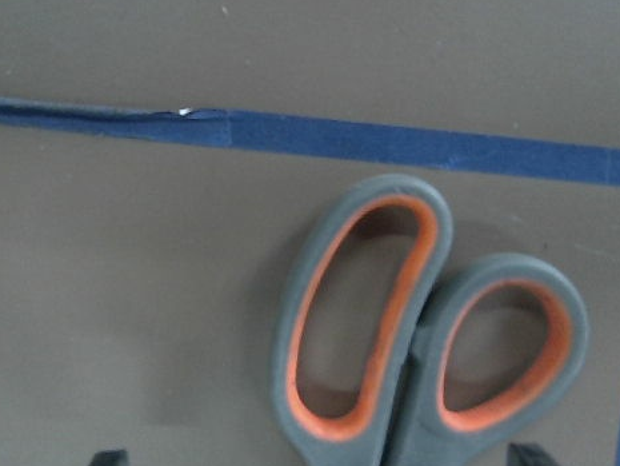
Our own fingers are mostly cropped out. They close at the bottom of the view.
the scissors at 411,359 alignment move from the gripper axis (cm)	right by 2.6 and up by 2.5
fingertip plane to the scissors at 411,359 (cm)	0.9
